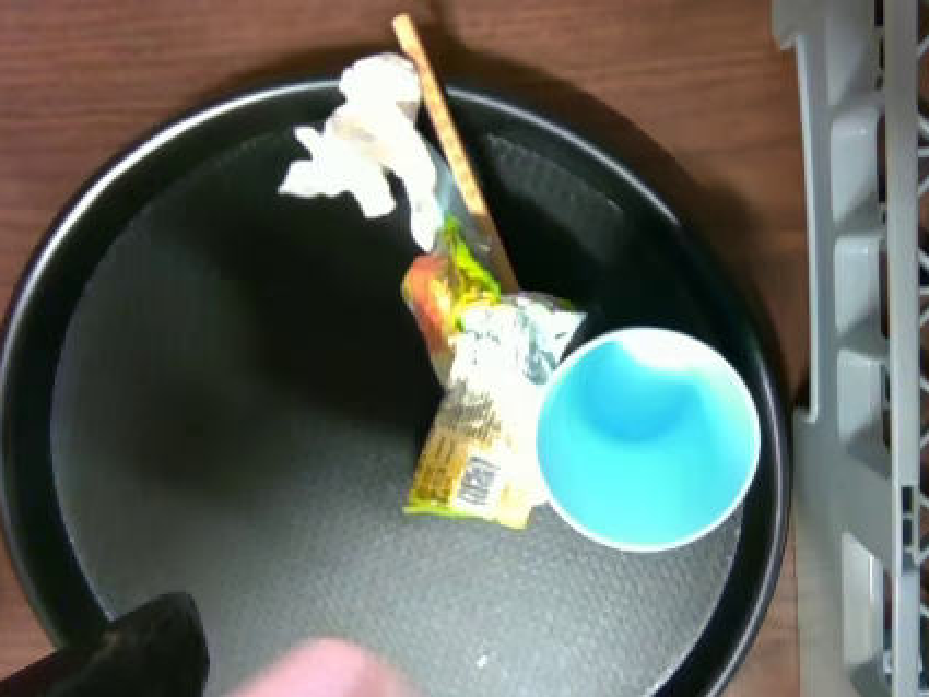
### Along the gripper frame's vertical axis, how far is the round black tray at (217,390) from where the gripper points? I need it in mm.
65 millimetres down

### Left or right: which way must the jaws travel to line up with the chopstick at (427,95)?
Left

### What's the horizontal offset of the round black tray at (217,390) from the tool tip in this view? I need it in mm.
163 millimetres to the left

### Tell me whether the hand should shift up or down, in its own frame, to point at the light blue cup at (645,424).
Down

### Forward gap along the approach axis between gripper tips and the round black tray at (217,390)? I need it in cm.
Around 22.6 centimetres

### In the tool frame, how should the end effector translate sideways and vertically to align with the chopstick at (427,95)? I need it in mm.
54 millimetres to the left, 61 millimetres up

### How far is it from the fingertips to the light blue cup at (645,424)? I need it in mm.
Around 220 millimetres

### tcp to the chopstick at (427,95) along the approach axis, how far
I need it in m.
Around 0.223 metres

